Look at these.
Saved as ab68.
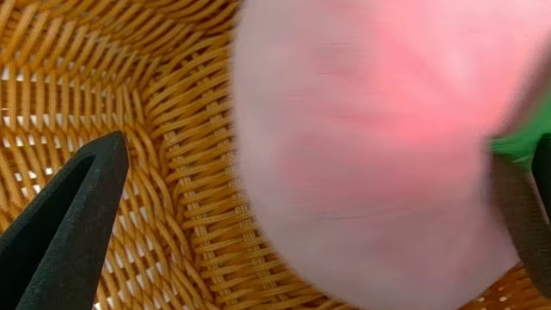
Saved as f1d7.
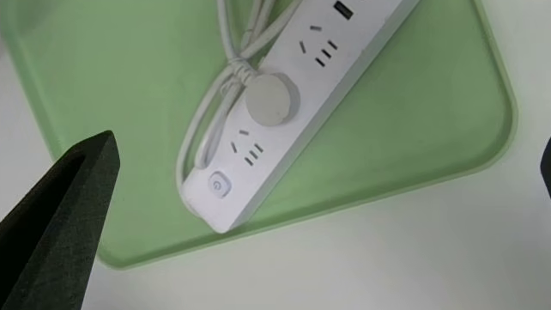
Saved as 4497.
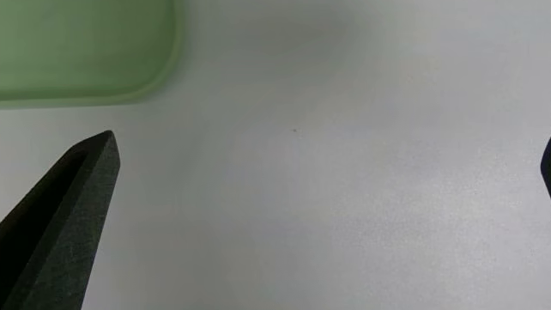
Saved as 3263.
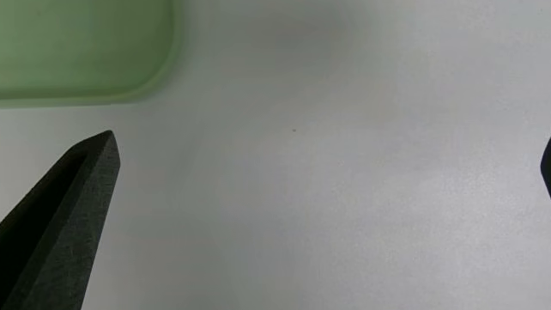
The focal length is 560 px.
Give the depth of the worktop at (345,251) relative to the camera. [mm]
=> approx. 270 millimeters
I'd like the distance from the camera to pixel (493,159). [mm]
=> approx. 255 millimeters
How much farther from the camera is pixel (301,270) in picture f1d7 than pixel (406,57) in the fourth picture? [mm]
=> 157 millimeters
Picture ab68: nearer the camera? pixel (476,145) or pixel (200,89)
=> pixel (476,145)
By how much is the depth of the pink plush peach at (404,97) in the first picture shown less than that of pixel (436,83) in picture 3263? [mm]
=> 120 millimeters
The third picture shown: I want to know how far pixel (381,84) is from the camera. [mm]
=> approx. 257 millimeters
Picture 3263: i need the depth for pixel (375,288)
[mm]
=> approx. 272 millimeters
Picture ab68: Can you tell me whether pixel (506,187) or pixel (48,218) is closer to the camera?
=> pixel (48,218)
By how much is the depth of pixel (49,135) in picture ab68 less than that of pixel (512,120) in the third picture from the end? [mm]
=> 96 millimeters
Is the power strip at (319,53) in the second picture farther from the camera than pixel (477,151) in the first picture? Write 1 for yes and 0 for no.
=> 1
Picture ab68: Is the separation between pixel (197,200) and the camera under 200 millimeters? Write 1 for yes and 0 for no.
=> 0
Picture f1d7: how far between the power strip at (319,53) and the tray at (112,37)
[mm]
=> approx. 200 millimeters
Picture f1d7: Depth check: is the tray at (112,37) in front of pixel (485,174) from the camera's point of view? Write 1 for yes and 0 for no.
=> 0
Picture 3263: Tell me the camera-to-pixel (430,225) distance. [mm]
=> approx. 263 millimeters
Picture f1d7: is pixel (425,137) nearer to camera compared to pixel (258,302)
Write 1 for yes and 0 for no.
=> 1
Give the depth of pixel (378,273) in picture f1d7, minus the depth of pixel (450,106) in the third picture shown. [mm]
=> 122 millimeters
